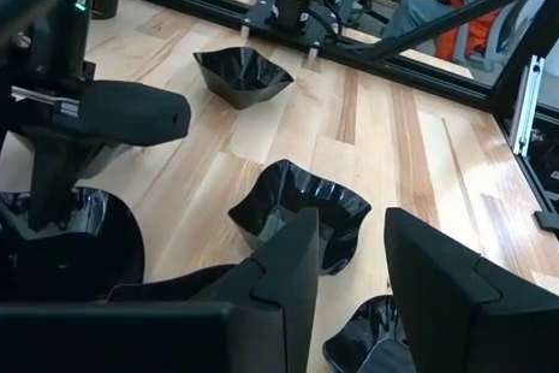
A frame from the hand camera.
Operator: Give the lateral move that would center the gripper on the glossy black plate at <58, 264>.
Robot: It comes to 16.4 cm to the left.
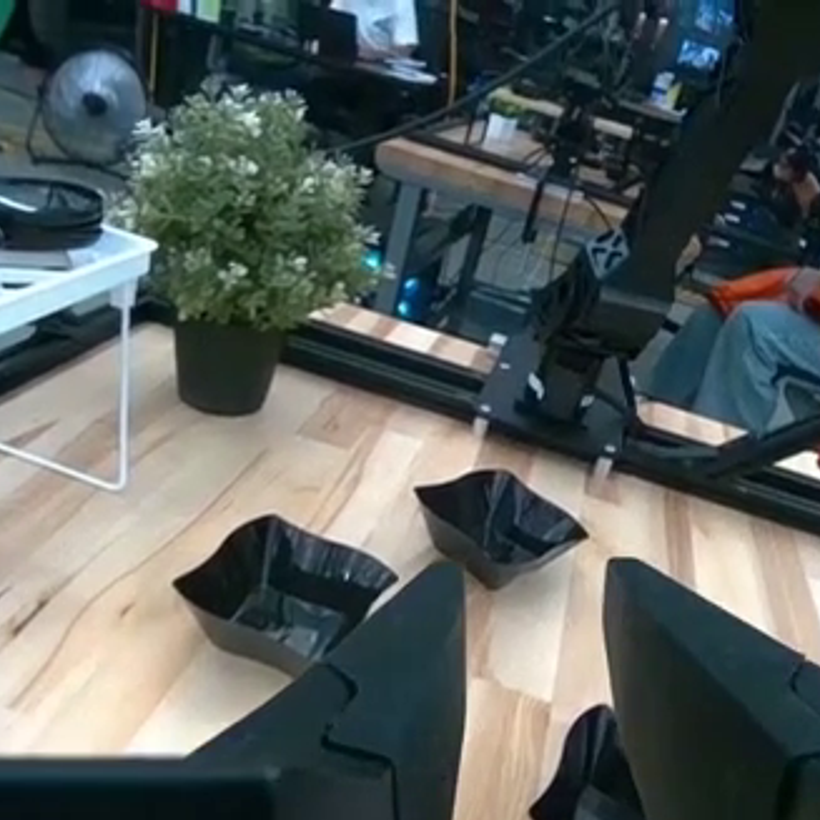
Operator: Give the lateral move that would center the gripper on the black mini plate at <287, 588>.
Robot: It comes to 10.8 cm to the left.
